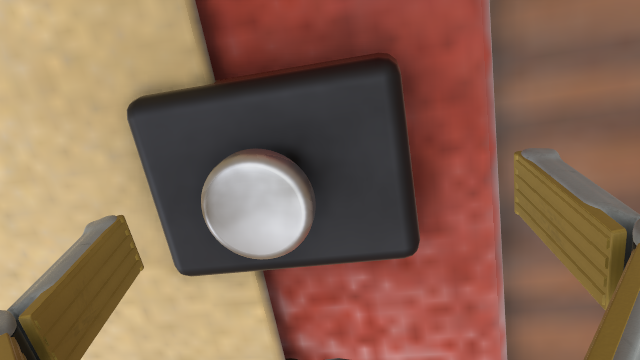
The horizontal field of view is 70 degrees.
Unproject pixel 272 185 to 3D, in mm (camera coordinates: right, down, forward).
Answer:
(-17, 2, 166)

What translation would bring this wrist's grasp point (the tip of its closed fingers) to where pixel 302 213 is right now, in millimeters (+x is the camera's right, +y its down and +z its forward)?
(-6, 0, -4)

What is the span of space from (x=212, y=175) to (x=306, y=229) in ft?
0.132

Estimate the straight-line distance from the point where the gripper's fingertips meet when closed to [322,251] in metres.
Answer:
0.039

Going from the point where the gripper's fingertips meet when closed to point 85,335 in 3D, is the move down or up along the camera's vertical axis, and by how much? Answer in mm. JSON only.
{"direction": "down", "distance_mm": 36}

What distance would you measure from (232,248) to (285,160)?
4.1 cm

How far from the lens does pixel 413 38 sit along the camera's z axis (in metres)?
0.192

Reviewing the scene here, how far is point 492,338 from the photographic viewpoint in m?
0.239

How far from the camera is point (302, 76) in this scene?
18.2 cm

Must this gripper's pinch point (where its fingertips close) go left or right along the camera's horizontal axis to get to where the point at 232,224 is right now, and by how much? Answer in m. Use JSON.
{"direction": "left", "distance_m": 0.033}

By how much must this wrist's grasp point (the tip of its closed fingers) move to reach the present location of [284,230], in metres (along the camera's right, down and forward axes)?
(-0.013, 0.007, 0.000)

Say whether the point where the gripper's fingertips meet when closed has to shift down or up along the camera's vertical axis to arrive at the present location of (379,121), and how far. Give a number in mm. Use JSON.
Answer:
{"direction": "up", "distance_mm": 35}

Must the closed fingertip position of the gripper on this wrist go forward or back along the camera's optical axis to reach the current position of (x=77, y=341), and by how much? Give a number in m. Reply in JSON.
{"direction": "back", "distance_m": 0.036}

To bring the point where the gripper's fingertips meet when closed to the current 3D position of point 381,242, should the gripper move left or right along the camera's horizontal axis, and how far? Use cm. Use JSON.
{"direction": "right", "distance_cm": 2.8}

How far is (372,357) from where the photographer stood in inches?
9.99

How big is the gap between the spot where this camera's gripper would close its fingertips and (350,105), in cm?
4.4

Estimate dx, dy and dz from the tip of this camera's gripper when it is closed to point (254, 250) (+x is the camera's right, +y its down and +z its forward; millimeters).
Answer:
(-25, 15, 5)

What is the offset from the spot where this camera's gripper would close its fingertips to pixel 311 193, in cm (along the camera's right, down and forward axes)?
(-0.2, -0.7, -0.1)

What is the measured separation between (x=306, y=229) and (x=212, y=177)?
40 mm

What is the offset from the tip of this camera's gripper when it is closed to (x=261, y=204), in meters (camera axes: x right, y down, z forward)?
(-0.021, -0.003, -0.003)
